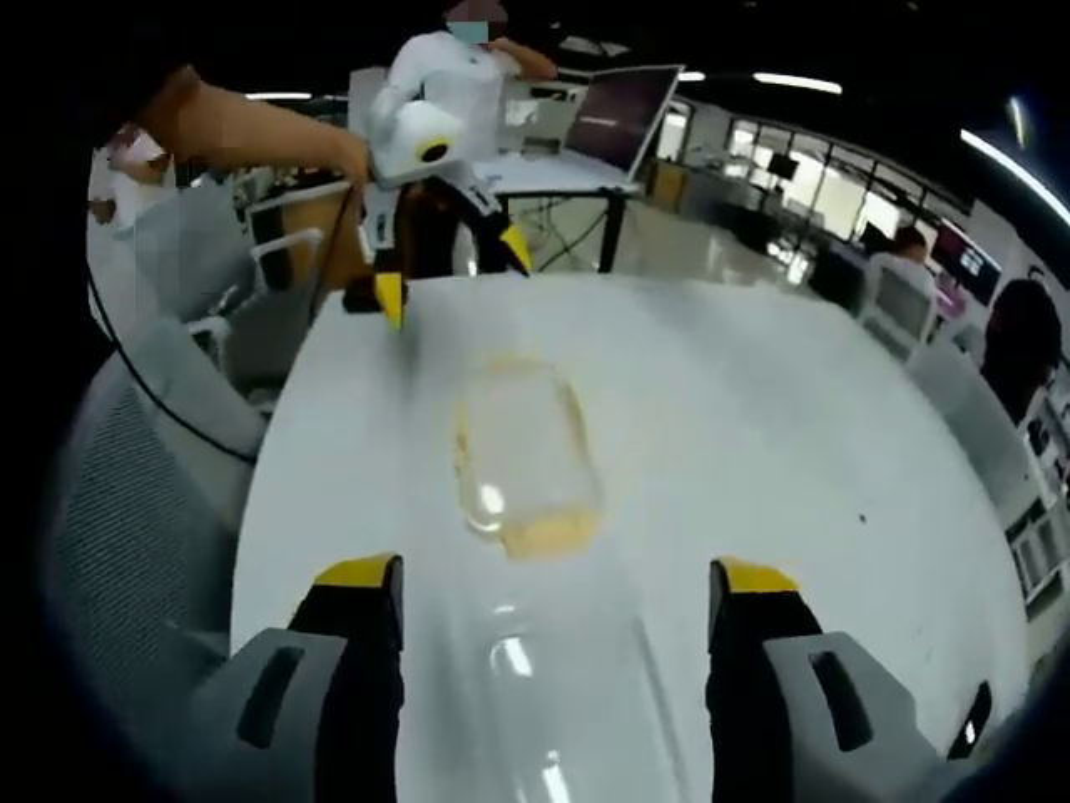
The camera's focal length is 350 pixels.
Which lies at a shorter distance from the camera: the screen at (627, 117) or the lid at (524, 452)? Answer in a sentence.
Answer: Measured from the camera, the closer of the screen at (627, 117) and the lid at (524, 452) is the lid.
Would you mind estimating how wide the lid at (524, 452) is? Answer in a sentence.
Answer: The physical width of the lid at (524, 452) comes out to 109 millimeters.
